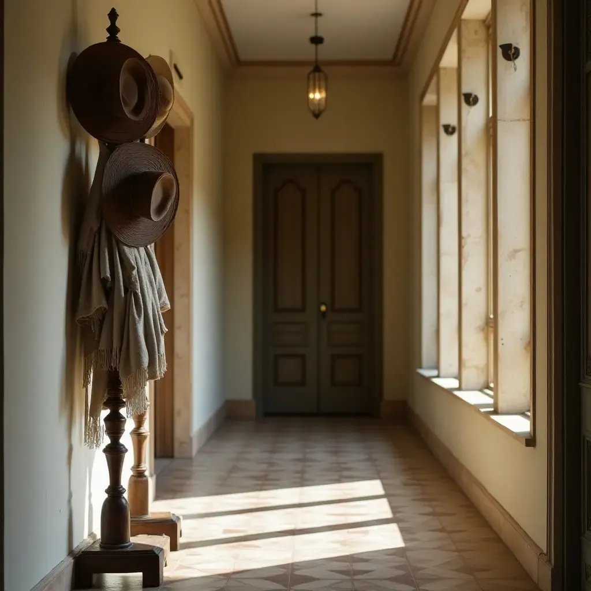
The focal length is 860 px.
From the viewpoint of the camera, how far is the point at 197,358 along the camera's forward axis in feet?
25.0

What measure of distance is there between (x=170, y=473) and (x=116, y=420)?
112 inches

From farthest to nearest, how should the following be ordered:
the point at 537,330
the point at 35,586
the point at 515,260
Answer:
the point at 515,260
the point at 537,330
the point at 35,586

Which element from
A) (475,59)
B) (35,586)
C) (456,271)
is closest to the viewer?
(35,586)

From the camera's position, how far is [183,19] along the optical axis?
22.3 ft

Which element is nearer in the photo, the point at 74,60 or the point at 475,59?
the point at 74,60

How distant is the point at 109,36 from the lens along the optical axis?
3965 mm

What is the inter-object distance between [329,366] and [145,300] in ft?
20.3

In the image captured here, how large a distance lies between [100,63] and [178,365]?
372 centimetres

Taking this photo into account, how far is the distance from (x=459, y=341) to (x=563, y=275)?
2.82 m

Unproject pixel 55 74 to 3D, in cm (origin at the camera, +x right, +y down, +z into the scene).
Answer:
(-103, -94, 366)

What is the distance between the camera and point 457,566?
4.20 meters

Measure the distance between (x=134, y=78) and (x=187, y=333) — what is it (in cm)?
355

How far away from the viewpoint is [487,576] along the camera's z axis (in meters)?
4.03

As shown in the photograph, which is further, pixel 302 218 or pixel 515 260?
pixel 302 218

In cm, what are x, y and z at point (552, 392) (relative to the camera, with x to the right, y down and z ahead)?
(110, 41, 368)

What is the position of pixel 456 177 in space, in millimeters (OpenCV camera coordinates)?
(1367, -1000, 7281)

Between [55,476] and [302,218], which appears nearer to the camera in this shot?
[55,476]

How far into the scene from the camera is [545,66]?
383cm

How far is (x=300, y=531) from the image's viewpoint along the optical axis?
487cm

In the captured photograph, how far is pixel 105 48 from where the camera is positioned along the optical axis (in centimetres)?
385

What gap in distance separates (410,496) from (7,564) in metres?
3.28

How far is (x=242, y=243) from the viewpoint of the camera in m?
9.69
